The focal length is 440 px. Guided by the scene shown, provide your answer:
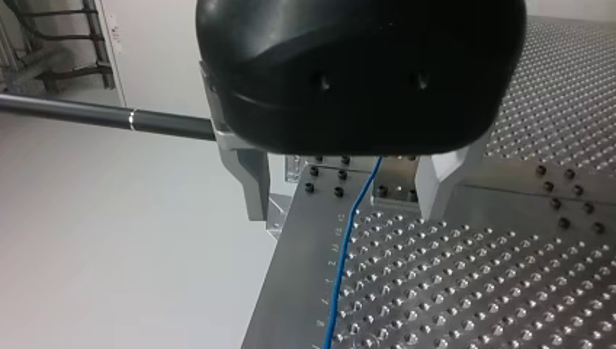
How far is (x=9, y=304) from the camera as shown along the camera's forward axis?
3.700 feet

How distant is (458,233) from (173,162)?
57.47 inches

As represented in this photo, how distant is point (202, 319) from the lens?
1.12m

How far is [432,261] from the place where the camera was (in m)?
0.37

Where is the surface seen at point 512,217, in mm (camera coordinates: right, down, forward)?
(189, 28, 420)

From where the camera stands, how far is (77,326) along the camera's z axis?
1.08 m

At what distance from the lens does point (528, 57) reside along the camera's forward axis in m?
0.78

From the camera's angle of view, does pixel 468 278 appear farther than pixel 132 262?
No

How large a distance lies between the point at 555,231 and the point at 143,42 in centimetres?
171.1

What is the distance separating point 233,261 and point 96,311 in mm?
373

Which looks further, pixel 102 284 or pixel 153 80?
pixel 153 80

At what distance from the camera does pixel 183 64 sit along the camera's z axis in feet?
5.76

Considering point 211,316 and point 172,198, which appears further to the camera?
point 172,198

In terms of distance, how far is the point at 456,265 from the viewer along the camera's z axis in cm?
37.0

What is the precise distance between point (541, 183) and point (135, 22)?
1.65 meters

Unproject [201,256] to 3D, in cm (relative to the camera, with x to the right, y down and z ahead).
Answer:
(-32.9, 20.1, 130.0)

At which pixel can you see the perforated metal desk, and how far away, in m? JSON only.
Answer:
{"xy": [471, 290], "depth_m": 0.344}

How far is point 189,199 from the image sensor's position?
1514 millimetres
